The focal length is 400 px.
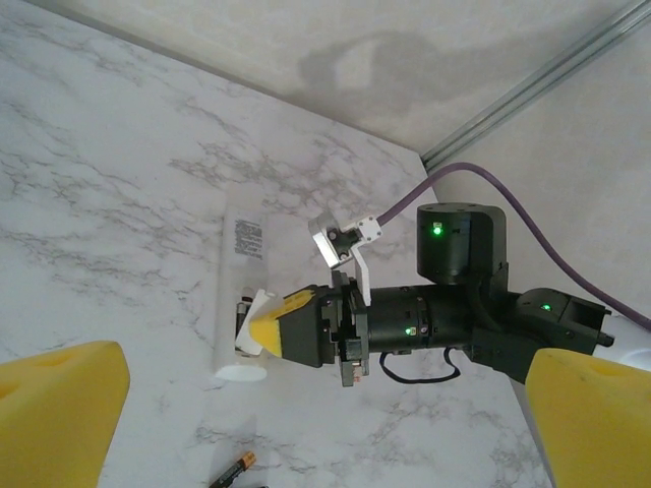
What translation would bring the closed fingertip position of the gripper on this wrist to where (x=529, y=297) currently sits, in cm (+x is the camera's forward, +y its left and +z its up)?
(22.3, -16.4, -1.5)

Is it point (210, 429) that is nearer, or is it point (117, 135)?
point (210, 429)

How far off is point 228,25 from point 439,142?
1.730 ft

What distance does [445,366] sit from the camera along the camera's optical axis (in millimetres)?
579

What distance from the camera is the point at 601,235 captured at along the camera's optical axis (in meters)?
0.66

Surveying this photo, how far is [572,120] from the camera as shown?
708 mm

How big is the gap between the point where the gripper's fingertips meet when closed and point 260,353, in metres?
0.29

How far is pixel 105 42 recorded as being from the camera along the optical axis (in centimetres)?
44.6

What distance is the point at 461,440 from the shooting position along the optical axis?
1.738ft

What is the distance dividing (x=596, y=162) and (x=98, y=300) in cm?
76.1

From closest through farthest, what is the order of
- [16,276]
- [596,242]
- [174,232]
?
[16,276], [174,232], [596,242]

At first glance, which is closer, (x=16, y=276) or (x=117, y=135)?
(x=16, y=276)

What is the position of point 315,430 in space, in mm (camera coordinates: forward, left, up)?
(395, 8, -188)

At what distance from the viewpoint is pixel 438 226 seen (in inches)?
12.60

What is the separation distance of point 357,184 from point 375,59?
194 millimetres

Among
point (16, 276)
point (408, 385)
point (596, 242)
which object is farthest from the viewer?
point (596, 242)

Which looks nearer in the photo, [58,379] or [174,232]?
[58,379]

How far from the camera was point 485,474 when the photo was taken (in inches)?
20.91

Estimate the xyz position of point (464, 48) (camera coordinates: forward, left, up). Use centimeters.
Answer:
(63.5, -22.5, 31.2)

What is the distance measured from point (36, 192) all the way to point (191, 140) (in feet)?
0.58

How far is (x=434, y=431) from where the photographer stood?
504 millimetres

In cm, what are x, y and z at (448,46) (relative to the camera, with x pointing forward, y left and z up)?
(62.1, -19.5, 30.8)

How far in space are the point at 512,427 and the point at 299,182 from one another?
504 millimetres

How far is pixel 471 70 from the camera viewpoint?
0.69m

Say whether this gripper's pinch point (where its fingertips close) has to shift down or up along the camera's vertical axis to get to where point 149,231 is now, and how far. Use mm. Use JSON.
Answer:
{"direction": "up", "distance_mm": 40}

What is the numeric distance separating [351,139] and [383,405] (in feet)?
1.45

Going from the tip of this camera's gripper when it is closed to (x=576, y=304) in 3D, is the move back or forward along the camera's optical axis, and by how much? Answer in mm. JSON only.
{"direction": "forward", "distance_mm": 206}
